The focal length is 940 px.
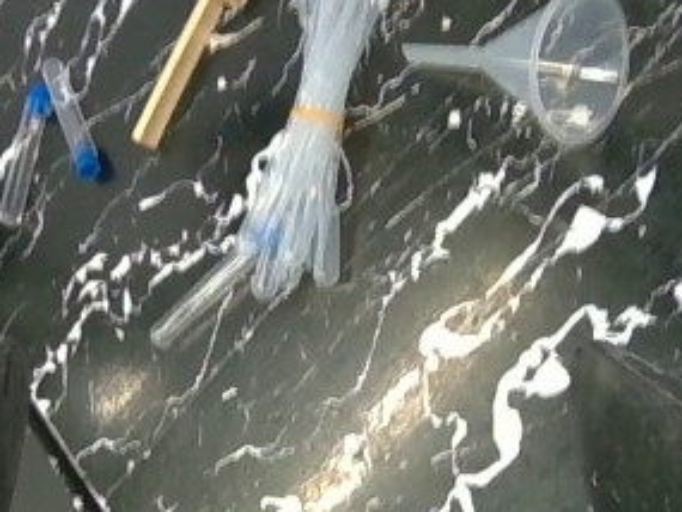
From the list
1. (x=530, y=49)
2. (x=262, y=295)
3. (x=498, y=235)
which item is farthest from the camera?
(x=262, y=295)

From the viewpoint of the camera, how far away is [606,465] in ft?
0.44

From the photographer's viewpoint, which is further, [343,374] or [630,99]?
[343,374]

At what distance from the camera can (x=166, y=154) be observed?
0.50 meters

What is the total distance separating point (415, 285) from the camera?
41.5 centimetres

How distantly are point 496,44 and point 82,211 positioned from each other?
253 millimetres

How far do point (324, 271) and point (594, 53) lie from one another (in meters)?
0.15

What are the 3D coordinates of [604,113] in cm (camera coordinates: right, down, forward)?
(10.9, -5.9, 39.3)

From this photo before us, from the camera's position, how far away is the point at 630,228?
37.8 cm

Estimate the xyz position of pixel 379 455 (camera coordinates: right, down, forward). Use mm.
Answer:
(16, 85, 404)

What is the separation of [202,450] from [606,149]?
230 mm

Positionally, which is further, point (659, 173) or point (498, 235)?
point (498, 235)

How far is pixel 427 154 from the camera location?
427 millimetres

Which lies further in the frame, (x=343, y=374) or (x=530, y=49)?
(x=343, y=374)

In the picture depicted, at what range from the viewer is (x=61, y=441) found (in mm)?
488

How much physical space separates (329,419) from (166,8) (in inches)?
10.09

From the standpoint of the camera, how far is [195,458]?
0.45 metres

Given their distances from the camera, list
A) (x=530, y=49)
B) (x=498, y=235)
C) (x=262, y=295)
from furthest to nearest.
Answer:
(x=262, y=295)
(x=498, y=235)
(x=530, y=49)

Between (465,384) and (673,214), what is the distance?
108mm

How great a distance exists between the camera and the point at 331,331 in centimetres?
43.0

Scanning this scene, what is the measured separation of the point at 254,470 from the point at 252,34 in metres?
0.22

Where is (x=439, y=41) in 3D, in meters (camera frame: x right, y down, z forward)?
(0.046, -0.100, 0.438)

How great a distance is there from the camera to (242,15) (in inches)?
19.61
